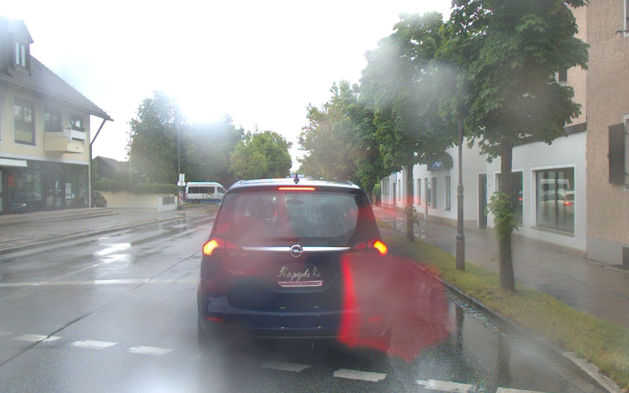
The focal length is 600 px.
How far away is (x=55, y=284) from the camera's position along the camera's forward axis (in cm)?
1048

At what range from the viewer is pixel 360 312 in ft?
16.3

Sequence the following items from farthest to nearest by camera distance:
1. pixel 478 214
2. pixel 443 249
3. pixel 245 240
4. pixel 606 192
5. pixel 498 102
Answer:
1. pixel 478 214
2. pixel 443 249
3. pixel 606 192
4. pixel 498 102
5. pixel 245 240

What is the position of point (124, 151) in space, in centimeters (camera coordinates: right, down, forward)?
(-1838, -418, 5867)

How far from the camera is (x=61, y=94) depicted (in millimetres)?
34664

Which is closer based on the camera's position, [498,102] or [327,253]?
[327,253]

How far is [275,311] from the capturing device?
4944mm

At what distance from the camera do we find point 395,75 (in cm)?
1598

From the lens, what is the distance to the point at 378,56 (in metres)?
16.6

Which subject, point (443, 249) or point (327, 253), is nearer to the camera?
point (327, 253)

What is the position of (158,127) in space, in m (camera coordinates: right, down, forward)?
(-15.35, -6.42, 59.28)

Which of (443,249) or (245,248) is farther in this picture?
(443,249)

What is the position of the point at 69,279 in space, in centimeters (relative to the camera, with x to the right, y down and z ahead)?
(-446, 145, 1104)

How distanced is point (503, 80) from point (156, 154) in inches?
2001

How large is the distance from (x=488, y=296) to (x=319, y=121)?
49.4 metres

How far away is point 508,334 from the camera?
6.68 metres

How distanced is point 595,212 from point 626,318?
676 centimetres

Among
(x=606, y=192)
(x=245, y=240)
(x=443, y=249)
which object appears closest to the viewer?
(x=245, y=240)

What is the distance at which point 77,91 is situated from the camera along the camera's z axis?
4064 cm

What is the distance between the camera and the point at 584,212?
1386 cm

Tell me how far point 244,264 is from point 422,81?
41.8 ft

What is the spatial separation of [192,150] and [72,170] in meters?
18.0

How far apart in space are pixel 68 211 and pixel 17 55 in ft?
27.9
